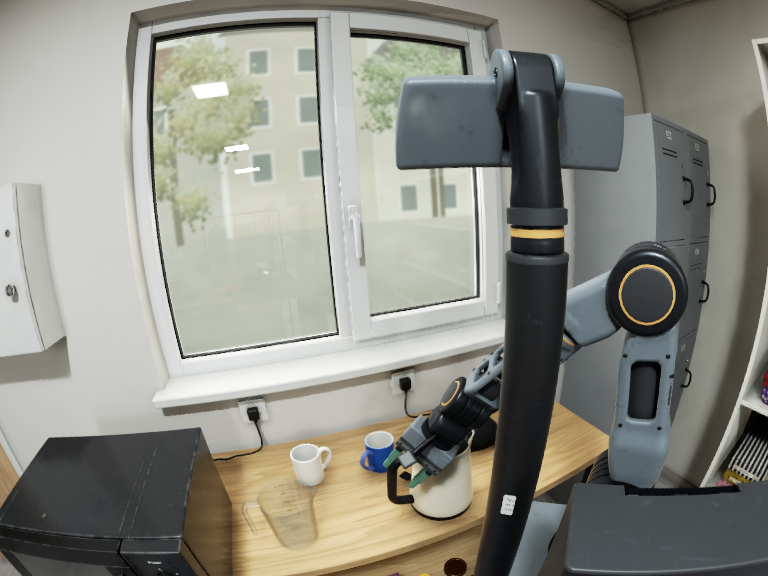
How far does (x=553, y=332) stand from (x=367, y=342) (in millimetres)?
956

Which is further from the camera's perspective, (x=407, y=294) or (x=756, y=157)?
(x=407, y=294)

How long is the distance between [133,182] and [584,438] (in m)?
1.57

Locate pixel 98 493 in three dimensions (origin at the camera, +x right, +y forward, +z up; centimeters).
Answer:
(-53.1, 42.2, -38.2)

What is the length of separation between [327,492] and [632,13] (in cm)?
250.7

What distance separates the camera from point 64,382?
0.78 m

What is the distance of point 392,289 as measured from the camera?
3.00 meters

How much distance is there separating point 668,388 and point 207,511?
782 mm

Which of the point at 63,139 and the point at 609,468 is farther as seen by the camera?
the point at 63,139

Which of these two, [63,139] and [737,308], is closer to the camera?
[63,139]

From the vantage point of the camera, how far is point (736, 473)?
675 mm

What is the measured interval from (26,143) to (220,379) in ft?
3.25

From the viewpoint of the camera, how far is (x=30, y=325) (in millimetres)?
597

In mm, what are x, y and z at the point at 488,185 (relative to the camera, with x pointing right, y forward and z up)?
(372, 1182, 365)

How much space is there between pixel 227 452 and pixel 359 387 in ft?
1.60

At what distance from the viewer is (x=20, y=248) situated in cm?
56.2

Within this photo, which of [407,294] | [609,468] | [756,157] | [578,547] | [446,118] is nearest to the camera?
[578,547]

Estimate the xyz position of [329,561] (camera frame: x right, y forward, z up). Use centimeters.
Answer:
(-11.7, 59.4, -58.9)

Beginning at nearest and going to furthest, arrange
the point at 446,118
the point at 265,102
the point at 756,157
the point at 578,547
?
the point at 578,547 → the point at 446,118 → the point at 756,157 → the point at 265,102

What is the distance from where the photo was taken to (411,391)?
1.18 m

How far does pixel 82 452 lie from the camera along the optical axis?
1.709 ft

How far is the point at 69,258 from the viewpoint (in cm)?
73.1

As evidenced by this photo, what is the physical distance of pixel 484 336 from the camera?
1.19 meters
